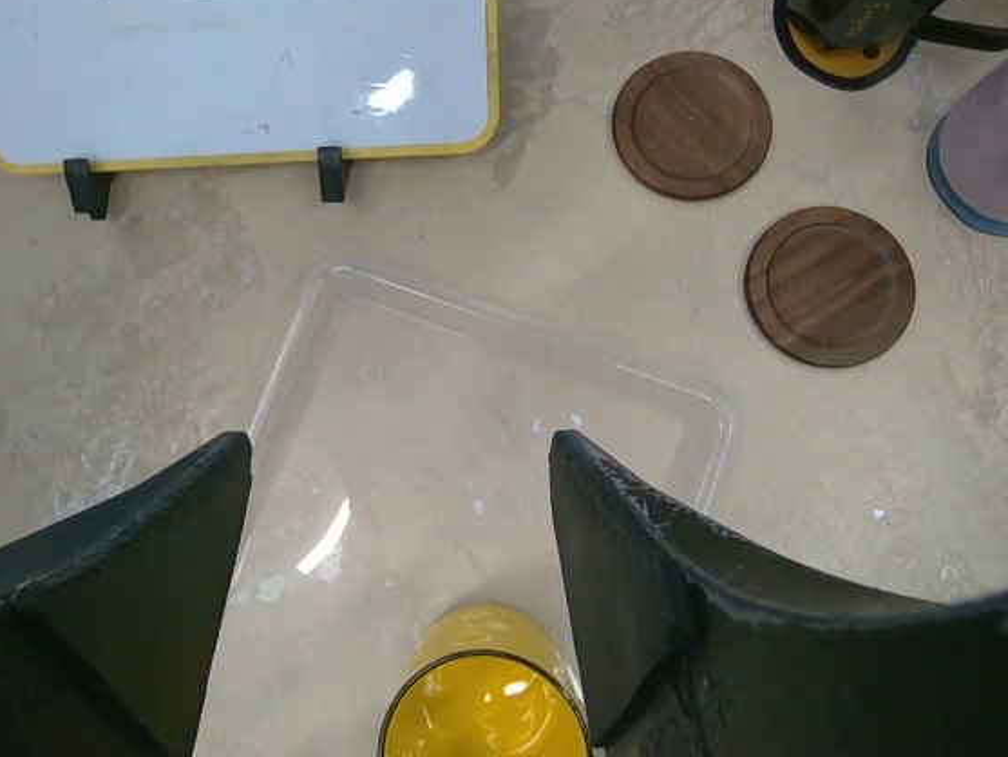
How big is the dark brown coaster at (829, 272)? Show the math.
Physical size ≈ 9.1 cm
Edge pixels: (753, 248), (906, 325)
Size in the image = √((906 − 753)² + (325 − 248)²) = 171 px
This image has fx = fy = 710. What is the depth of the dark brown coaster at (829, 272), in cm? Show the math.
Depth = focal length × physical size / size in the image = 710 × 9.1 / 171 = 37.8 cm
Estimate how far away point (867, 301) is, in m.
0.38
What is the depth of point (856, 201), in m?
0.40
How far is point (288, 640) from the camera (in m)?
0.38
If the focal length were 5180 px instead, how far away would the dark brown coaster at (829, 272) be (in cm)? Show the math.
Depth = focal length × physical size / size in the image = 5180 × 9.1 / 171 = 275.7 cm
